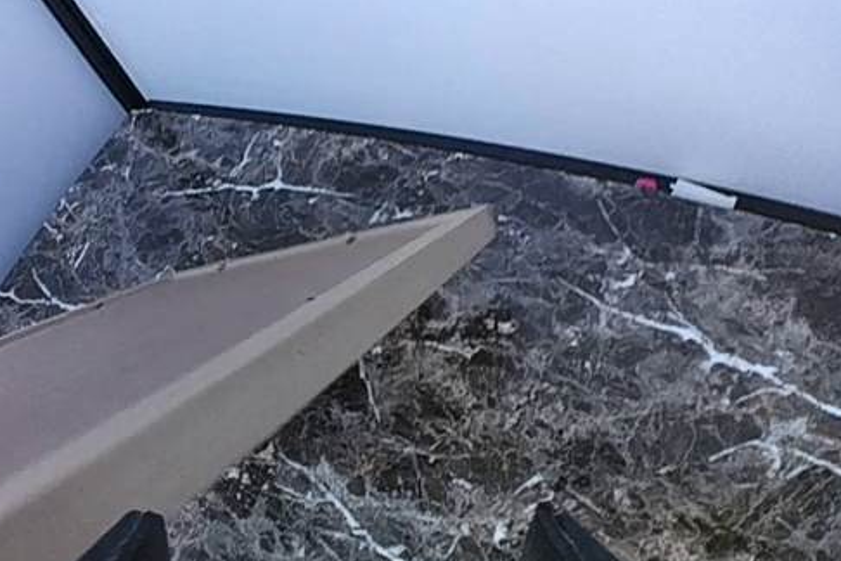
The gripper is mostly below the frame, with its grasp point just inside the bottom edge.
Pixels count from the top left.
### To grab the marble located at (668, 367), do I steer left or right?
Right, judging by the image.

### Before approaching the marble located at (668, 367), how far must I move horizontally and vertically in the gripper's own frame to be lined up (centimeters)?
It's 24.4 cm to the right and 16.8 cm down.

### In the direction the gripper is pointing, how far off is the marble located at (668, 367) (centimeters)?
Close to 25.6 cm.

